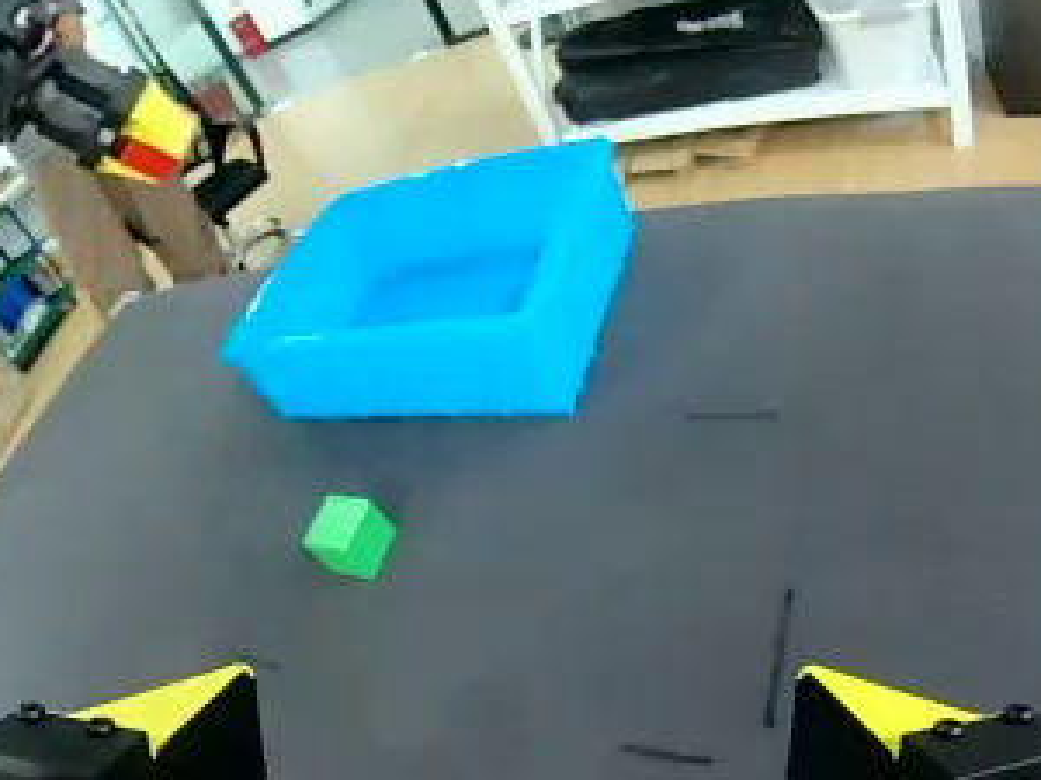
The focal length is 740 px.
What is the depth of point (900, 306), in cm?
34.8
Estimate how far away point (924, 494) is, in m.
0.279
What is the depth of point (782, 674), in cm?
25.6
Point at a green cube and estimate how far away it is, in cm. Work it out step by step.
Location: (348, 535)
Edges: (312, 516), (390, 555)
Size in the image = √((390 − 312)² + (555 − 516)²) = 87 px
Physical size ≈ 4.5 cm
Depth = focal length × physical size / size in the image = 740 × 4.5 / 87 = 38.3 cm
